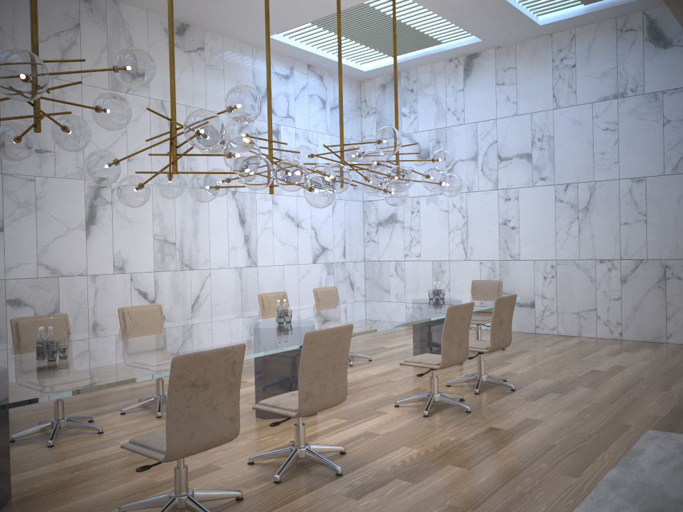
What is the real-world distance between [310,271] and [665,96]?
6425mm

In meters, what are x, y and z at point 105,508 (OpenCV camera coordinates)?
(-1.41, 1.51, 3.54)

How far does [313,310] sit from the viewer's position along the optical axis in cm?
667

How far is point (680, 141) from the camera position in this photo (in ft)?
28.4

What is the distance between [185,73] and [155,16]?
87 cm

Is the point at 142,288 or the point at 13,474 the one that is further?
the point at 142,288

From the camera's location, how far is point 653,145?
8860 millimetres

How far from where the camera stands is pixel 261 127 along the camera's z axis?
10154mm

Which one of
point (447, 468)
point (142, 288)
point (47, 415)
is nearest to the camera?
point (447, 468)

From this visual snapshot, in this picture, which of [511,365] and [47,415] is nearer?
[47,415]

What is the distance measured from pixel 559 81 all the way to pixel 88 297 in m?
7.95

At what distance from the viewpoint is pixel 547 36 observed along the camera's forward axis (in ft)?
32.2

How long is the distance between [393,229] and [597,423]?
725cm

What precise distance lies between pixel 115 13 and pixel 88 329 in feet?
14.1

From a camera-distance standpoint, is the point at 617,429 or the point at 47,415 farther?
the point at 47,415

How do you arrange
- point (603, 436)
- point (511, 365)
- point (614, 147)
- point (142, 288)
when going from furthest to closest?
1. point (614, 147)
2. point (142, 288)
3. point (511, 365)
4. point (603, 436)

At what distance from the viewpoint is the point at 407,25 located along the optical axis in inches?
376

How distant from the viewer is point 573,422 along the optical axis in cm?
503

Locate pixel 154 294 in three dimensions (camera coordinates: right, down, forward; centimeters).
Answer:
(-269, 55, 852)

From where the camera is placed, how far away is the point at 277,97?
10.5 meters

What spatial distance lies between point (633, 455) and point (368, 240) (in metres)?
8.44

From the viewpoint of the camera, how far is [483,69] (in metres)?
10.6

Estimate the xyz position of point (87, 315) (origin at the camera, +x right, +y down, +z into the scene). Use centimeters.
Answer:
(-333, 77, 775)
